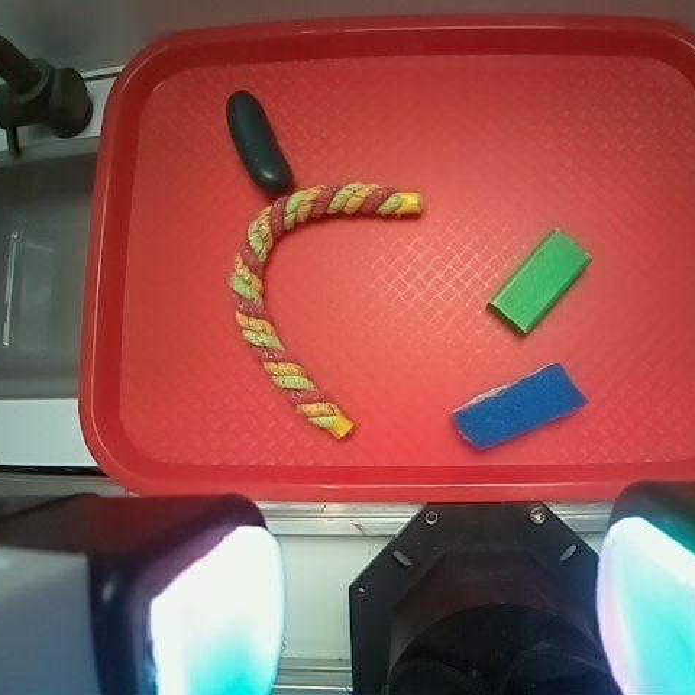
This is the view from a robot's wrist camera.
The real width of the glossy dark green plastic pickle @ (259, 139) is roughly 1 inch.
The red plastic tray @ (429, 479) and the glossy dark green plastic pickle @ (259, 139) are 9 inches apart.
